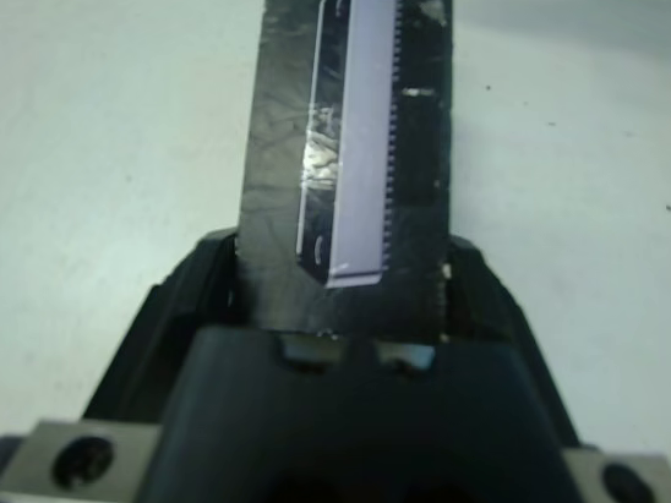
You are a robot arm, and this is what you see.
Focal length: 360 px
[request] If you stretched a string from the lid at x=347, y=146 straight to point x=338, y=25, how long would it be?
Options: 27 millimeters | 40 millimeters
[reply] 40 millimeters
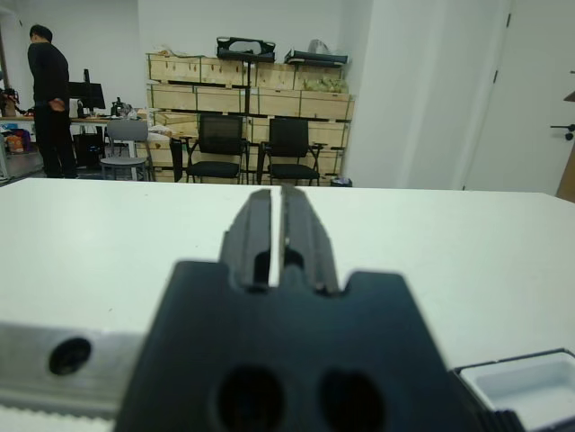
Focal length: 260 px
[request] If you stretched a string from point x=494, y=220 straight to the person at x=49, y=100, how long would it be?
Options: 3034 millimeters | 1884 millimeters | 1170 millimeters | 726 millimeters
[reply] 3034 millimeters
